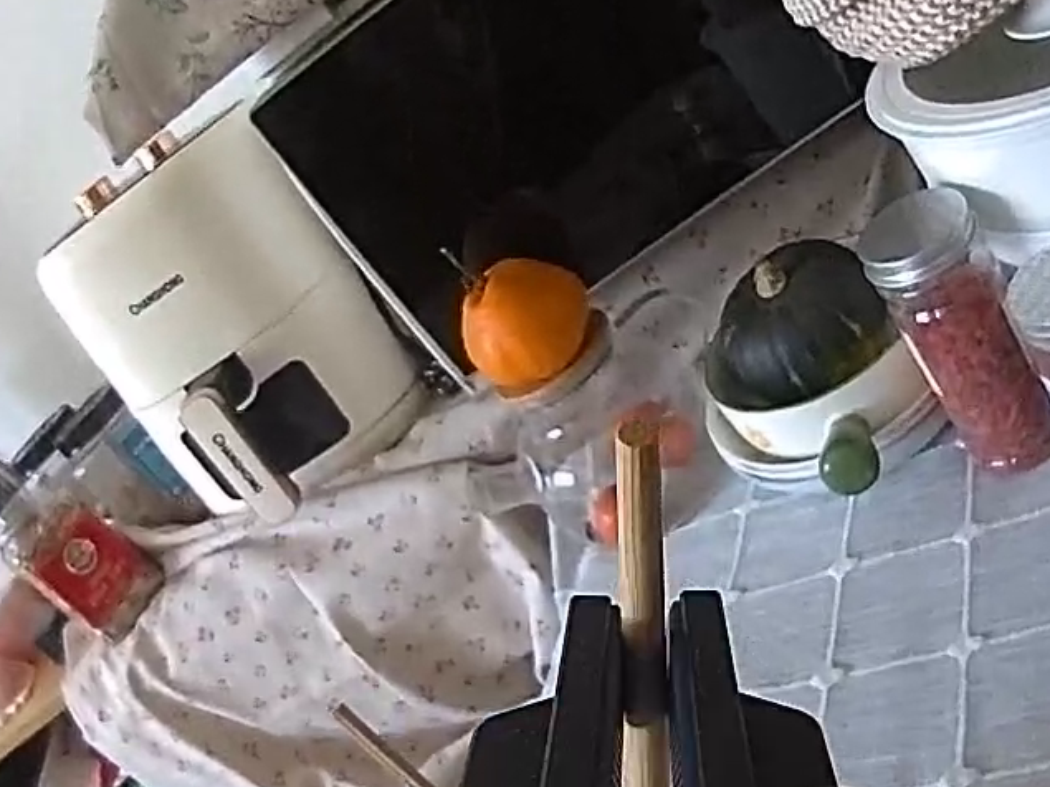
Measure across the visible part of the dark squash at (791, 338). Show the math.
True span ≈ 8.2 cm
Endpoints: (753, 268), (822, 394)
Span in pixels = √((822 − 753)² + (394 − 268)²) = 144 px
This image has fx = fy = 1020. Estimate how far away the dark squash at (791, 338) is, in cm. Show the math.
Depth = focal length × true span ÷ span in pixels = 1020 × 8.2 ÷ 144 = 58.1 cm
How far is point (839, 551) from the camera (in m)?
0.536
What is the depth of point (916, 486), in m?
0.539
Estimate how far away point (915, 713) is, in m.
0.427
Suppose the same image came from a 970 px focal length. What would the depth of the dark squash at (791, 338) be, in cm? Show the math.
Depth = focal length × true span ÷ span in pixels = 970 × 8.2 ÷ 144 = 55.2 cm
